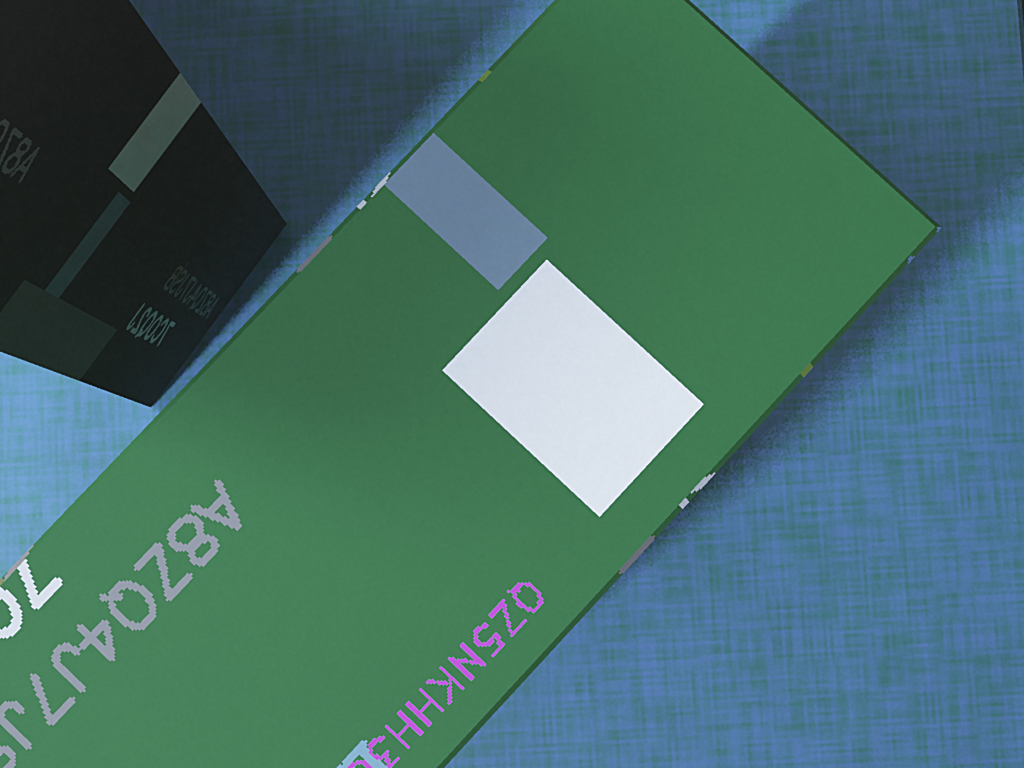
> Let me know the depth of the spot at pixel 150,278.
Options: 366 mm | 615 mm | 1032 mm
366 mm
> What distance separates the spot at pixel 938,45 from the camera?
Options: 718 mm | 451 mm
451 mm
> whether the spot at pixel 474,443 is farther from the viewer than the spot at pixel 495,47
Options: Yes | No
No
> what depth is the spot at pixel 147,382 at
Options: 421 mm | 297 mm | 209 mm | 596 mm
421 mm
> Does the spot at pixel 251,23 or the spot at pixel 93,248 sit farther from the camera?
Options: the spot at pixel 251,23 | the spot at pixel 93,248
the spot at pixel 251,23
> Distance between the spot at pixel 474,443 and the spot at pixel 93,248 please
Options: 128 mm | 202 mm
128 mm
